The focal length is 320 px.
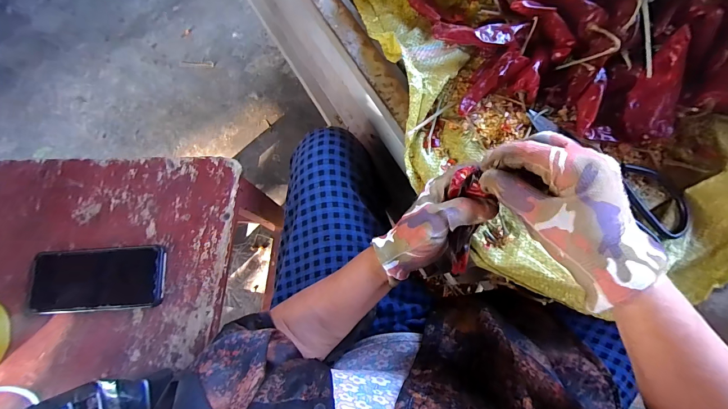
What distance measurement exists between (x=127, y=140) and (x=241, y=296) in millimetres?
727

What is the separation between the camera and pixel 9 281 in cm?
41.8

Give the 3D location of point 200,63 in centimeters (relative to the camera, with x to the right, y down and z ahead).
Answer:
(-57.4, -49.3, 113.8)

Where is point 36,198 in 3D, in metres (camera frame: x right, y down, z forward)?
(-0.466, -0.008, 0.462)

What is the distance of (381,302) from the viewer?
0.411 metres

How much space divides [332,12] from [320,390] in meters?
0.447

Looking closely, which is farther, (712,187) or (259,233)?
(259,233)

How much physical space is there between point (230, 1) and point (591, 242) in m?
1.342

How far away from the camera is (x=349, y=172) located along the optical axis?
17.11 inches

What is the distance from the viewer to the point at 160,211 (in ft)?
1.452

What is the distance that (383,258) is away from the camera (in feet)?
1.000

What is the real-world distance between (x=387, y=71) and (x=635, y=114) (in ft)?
0.889

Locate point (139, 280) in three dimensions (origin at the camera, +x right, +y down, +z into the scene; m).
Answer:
(-0.286, 0.096, 0.413)

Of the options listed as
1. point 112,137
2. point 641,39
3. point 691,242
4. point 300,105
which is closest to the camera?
point 641,39

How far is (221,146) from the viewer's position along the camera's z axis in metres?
1.041

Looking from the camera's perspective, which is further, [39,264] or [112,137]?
[112,137]

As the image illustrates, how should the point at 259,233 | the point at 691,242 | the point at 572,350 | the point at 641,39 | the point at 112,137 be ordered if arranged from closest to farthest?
the point at 641,39 → the point at 691,242 → the point at 572,350 → the point at 259,233 → the point at 112,137

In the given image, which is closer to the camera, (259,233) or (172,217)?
(172,217)

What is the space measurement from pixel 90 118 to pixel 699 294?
169.6 centimetres

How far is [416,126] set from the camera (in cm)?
36.6

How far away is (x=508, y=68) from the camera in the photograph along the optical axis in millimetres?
346

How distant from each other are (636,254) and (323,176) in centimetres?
32.4

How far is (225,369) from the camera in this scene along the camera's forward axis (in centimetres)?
28.4
